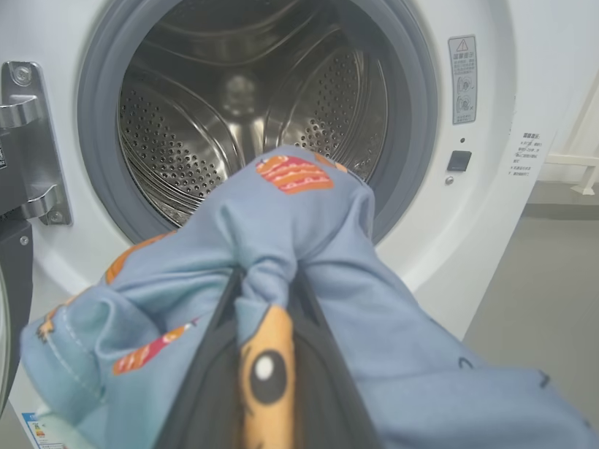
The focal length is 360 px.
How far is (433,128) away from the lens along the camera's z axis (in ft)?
1.143

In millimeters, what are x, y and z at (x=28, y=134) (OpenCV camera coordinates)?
(-201, -66, 249)

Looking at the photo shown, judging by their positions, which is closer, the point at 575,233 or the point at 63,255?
the point at 63,255

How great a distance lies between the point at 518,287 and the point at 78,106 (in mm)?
1066

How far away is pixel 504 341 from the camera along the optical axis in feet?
2.663

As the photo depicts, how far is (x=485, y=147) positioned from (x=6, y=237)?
423mm

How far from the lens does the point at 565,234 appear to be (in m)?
1.282

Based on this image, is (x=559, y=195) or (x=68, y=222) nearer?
(x=68, y=222)

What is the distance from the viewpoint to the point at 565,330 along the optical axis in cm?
86.4

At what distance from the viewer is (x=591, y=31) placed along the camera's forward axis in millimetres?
316

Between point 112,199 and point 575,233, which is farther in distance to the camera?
point 575,233

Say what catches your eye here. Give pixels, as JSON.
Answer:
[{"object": "clothes", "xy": [314, 259]}]

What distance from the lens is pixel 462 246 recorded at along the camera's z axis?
1.377 feet

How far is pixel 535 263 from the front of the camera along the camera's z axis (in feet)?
3.610

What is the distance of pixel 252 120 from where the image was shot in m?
0.608

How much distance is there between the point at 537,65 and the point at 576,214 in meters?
1.332

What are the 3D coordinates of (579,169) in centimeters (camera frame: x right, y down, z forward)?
(103.7, -20.6, 137.3)

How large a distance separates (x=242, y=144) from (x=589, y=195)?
1431 millimetres
